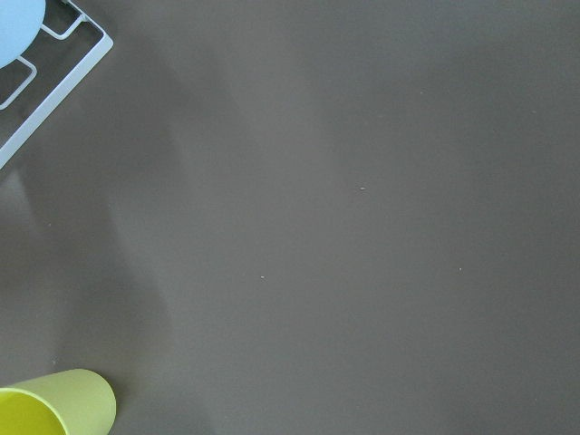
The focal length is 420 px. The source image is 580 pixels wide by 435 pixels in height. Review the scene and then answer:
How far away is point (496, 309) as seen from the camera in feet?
1.016

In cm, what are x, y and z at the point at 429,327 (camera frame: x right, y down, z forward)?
(10.2, 7.9, 30.9)

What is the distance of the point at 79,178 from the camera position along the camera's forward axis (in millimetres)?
325

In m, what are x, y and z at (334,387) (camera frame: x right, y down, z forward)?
(0.032, 0.122, 0.307)

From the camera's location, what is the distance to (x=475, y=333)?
309 millimetres

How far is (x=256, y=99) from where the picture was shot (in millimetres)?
328

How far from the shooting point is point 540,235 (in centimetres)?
31.4

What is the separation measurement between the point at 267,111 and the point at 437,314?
19.9cm

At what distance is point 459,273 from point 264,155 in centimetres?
17.1

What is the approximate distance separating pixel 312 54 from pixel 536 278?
0.787 feet

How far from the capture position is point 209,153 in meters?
0.325

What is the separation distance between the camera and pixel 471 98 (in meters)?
0.325

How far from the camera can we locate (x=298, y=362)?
0.309 metres

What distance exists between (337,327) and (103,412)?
17.0 cm

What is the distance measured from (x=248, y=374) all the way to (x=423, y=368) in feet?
0.419

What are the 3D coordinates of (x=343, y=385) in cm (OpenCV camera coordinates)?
(3.8, 12.1, 30.7)

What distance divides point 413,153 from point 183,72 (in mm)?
190

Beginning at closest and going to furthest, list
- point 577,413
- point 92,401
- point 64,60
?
point 92,401 < point 577,413 < point 64,60

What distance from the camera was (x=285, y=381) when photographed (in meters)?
0.308

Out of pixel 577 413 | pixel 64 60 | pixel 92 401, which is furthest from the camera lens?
pixel 64 60

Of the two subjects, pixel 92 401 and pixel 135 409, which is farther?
pixel 135 409

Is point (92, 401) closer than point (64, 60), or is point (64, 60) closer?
point (92, 401)
